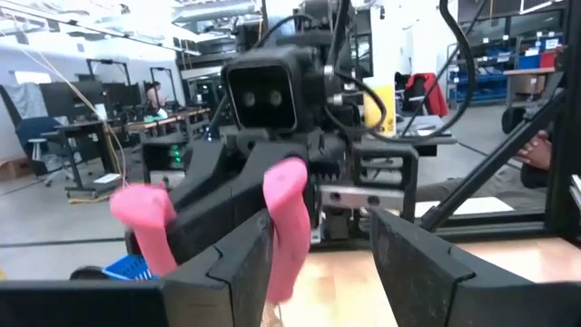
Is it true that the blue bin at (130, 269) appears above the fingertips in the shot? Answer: No.
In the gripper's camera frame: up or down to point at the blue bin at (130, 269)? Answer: Down.
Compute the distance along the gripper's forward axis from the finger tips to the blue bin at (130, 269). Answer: 263 mm.
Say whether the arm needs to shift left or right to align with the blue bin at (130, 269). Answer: Left.
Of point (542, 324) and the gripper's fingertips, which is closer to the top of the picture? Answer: The gripper's fingertips.
